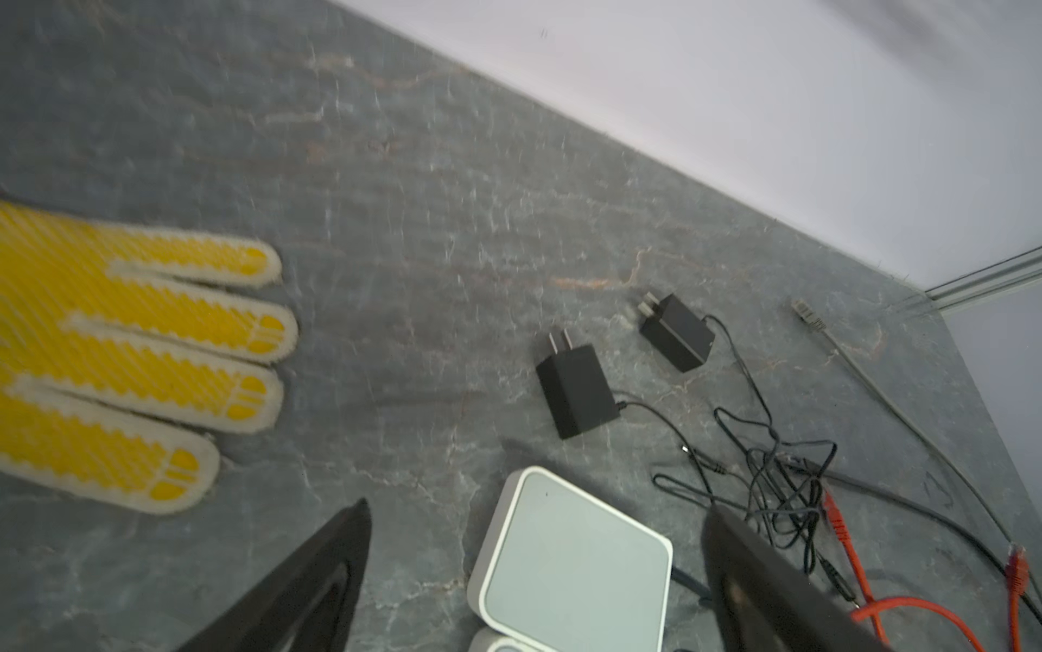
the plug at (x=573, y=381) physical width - 0.040 metres.
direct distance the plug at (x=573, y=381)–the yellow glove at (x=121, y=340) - 0.222 metres.
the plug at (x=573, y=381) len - 0.072 metres.
